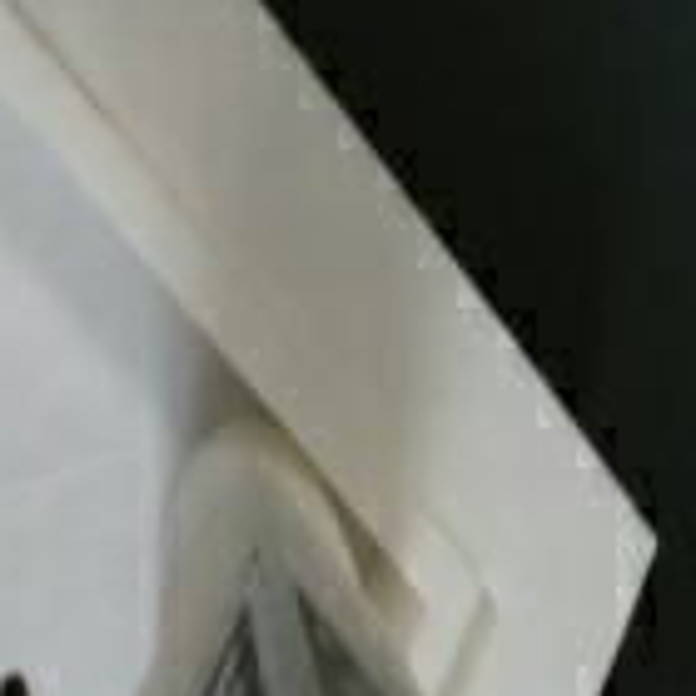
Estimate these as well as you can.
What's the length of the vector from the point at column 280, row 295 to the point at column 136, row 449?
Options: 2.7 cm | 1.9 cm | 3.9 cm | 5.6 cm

3.9 cm

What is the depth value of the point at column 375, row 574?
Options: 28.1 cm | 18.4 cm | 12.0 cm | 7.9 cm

12.0 cm

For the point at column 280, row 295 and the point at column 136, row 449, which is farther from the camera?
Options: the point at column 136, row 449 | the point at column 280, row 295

the point at column 136, row 449

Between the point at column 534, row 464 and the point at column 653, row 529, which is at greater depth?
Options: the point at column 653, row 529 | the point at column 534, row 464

the point at column 653, row 529

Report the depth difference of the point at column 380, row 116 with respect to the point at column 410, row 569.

2.1 cm

